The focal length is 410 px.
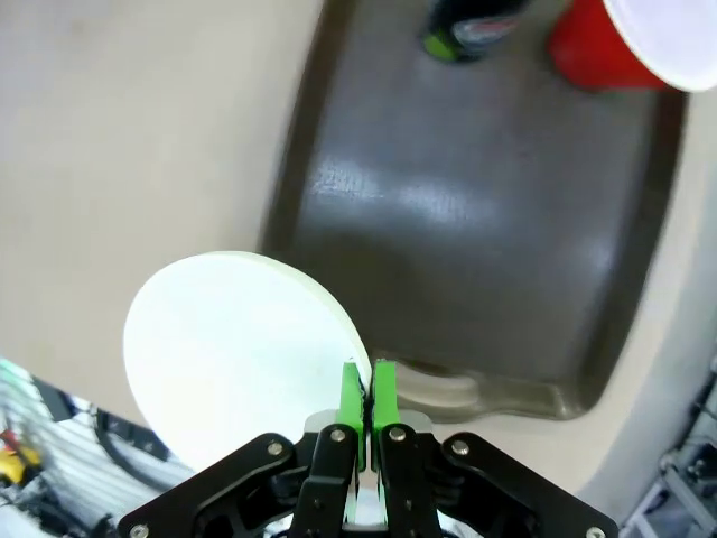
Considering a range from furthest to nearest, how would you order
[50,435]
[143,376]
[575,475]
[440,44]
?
[50,435] > [575,475] > [440,44] > [143,376]

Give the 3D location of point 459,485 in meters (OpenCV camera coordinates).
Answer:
(0.024, 0.052, 0.092)

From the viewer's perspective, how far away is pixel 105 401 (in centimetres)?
33.5

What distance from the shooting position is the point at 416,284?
0.292m

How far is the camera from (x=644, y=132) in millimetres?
256

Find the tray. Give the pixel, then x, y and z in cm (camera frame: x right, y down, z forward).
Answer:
[471, 257], at (7.7, -1.5, 28.5)

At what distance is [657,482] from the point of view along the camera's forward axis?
1427mm

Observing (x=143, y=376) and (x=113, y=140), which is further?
(x=113, y=140)

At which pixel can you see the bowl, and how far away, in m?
(229, 354), 0.173 m

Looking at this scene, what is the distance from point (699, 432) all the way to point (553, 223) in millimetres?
1850

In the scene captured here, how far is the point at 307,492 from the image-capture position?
0.079m

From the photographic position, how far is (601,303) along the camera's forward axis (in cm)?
29.2

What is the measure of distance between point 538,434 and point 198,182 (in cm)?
35.5

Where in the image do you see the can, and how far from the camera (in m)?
[464, 24], 0.179 m

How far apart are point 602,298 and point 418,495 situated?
0.281 m

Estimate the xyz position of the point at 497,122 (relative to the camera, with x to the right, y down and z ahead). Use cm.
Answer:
(9.4, -10.9, 26.1)

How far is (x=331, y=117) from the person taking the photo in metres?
0.265

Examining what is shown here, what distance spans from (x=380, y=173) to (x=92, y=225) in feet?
0.808

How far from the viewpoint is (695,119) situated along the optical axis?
25.1cm

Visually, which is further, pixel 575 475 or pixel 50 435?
pixel 50 435
